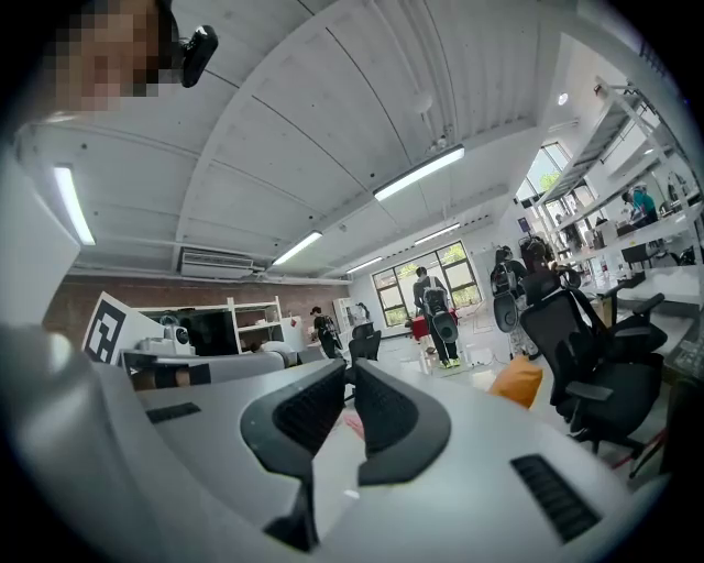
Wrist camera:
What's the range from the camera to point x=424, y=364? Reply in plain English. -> Relative to the camera, point x=424, y=364 sits at a depth of 2.800 meters.
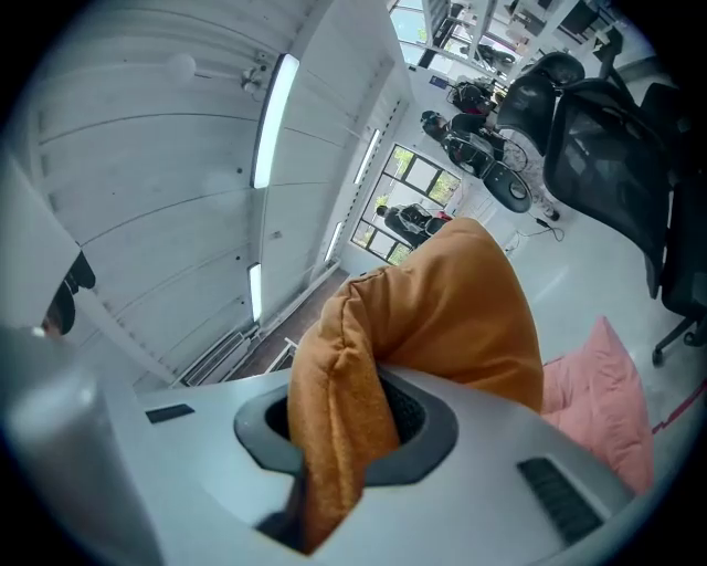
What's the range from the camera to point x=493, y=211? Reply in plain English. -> Relative to the camera, point x=493, y=211 sits at a depth of 2.298 meters.
